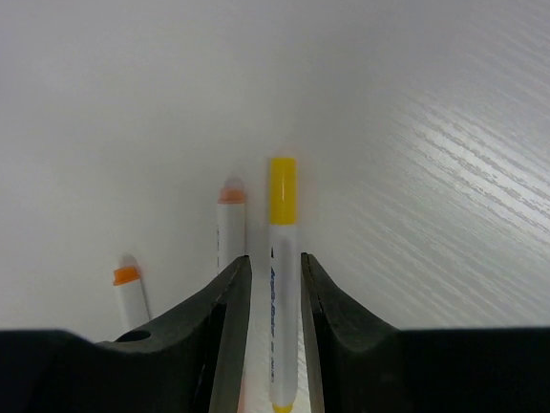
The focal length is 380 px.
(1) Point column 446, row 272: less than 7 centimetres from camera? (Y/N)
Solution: N
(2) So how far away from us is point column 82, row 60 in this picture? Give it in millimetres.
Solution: Roughly 189 millimetres from the viewpoint.
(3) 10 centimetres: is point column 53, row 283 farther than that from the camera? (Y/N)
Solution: Y
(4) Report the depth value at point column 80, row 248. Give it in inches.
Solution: 8 inches or so.
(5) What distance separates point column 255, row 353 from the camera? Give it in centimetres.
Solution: 18 centimetres from the camera.
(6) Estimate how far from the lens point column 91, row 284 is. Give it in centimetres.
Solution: 20 centimetres or so.
